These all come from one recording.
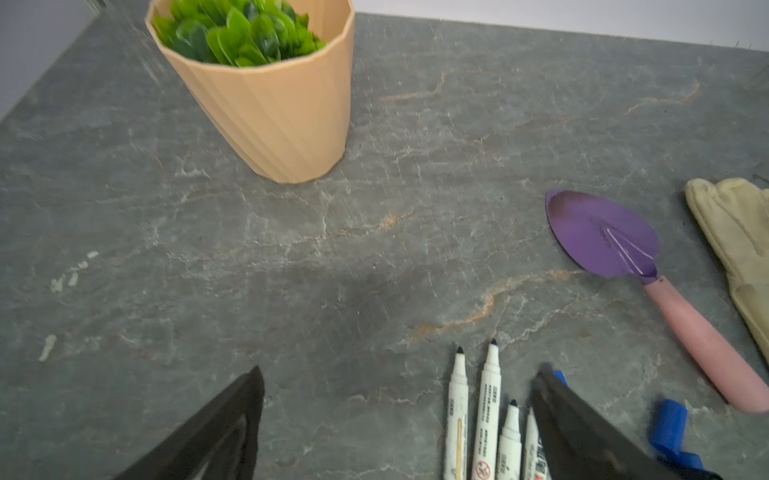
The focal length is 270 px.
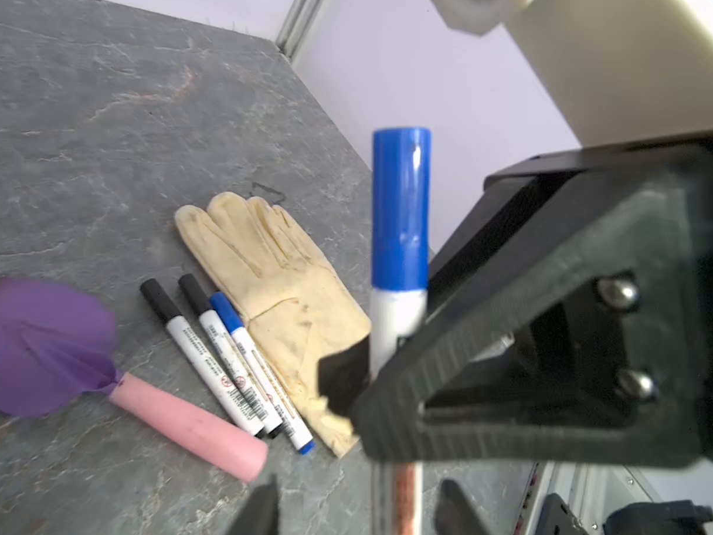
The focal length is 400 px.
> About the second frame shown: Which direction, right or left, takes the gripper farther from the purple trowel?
right
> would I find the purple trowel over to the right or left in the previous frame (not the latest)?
right
